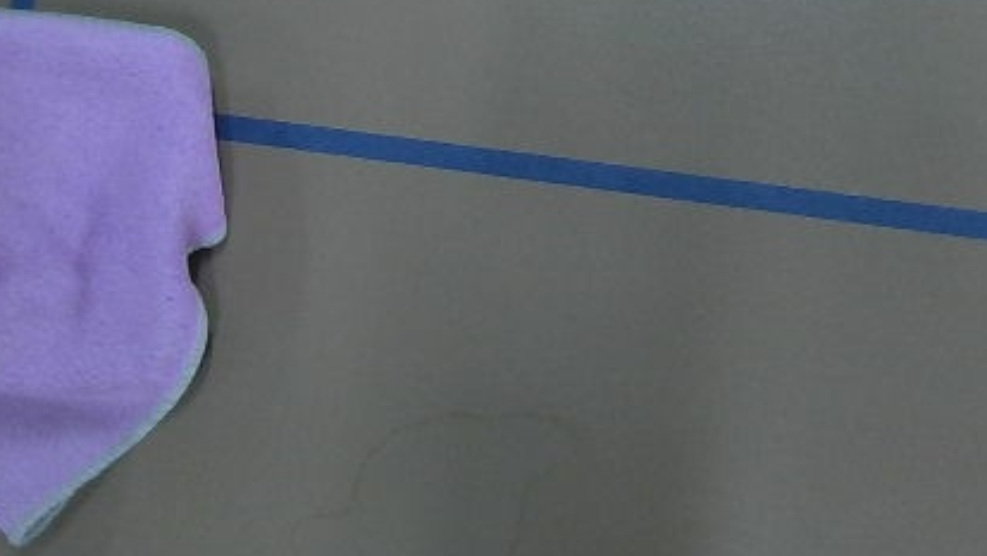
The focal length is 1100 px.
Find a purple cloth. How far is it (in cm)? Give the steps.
Location: (34, 151)
Opposite edges: (39, 13), (39, 530)
Span in pixels = 530 − 13 = 517 px
Physical span ≈ 18.4 cm
Distance = focal length × physical span / span in pixels = 1100 × 18.4 / 517 = 39.1 cm
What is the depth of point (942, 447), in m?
0.384
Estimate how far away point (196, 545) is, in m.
0.394
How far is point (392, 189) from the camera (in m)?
0.416
